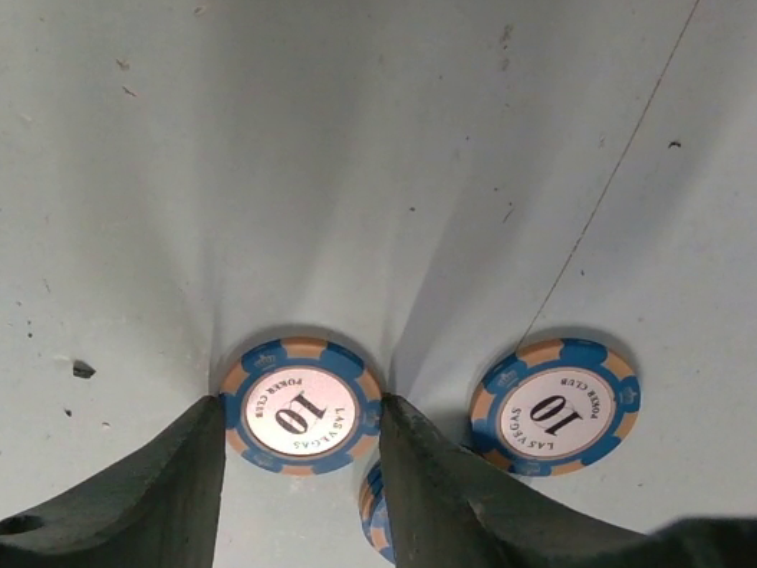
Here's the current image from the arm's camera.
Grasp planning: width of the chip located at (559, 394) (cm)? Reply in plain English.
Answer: The chip located at (559, 394) is roughly 4.0 centimeters across.
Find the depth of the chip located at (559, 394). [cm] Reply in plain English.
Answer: The chip located at (559, 394) has a depth from the camera of 14.6 centimeters.
